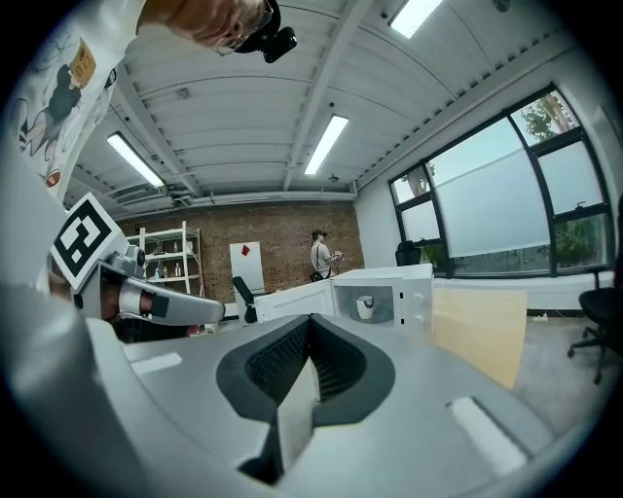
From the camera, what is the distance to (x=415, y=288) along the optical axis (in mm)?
415

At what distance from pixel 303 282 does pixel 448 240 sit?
2.773 m

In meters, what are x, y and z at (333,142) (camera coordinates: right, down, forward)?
(0.272, -1.337, 1.650)

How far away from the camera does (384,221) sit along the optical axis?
9.581ft

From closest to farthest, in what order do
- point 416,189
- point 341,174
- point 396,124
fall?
point 396,124, point 416,189, point 341,174

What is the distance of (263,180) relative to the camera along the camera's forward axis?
2859 millimetres

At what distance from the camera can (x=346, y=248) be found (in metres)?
3.465

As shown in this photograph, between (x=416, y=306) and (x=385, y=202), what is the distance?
292.5cm

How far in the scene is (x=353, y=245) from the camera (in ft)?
11.618

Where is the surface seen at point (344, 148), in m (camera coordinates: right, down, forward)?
(0.545, -1.680, 2.215)

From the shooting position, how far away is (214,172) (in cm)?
226.0

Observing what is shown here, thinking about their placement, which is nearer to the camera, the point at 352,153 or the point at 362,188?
the point at 352,153

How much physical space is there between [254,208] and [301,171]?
125.8cm

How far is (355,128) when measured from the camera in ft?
5.848

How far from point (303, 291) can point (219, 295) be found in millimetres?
2759

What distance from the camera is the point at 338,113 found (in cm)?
149.7

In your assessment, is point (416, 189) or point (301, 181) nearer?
point (416, 189)

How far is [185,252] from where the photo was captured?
195.6 cm

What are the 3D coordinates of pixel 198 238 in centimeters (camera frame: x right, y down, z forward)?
(-231.1, -15.5, 254.5)

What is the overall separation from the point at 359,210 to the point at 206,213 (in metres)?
3.559

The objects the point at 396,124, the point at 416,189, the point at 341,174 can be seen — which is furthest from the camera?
the point at 341,174

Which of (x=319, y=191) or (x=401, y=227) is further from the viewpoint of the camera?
(x=319, y=191)

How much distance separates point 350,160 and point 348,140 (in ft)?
1.877
